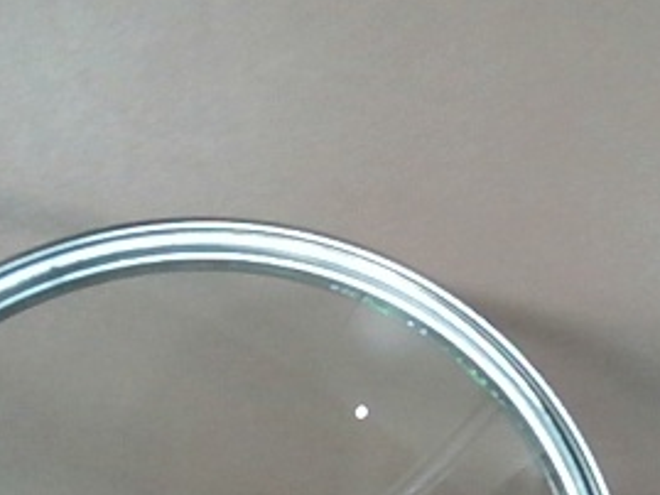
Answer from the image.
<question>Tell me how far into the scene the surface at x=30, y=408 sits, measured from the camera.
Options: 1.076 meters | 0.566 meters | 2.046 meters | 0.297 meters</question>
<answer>0.297 meters</answer>
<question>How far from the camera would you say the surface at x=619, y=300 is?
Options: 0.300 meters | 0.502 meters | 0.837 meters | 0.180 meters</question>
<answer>0.300 meters</answer>
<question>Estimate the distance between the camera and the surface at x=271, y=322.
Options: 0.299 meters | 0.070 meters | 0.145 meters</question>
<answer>0.299 meters</answer>
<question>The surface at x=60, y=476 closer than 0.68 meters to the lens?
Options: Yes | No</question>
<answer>Yes</answer>
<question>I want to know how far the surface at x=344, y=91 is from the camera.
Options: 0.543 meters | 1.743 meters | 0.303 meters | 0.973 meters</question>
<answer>0.303 meters</answer>
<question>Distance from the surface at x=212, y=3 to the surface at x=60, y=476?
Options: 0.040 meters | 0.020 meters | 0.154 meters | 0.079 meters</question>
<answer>0.154 meters</answer>
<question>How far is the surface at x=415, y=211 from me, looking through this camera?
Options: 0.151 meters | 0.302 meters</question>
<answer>0.302 meters</answer>
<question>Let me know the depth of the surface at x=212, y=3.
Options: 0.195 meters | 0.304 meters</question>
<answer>0.304 meters</answer>
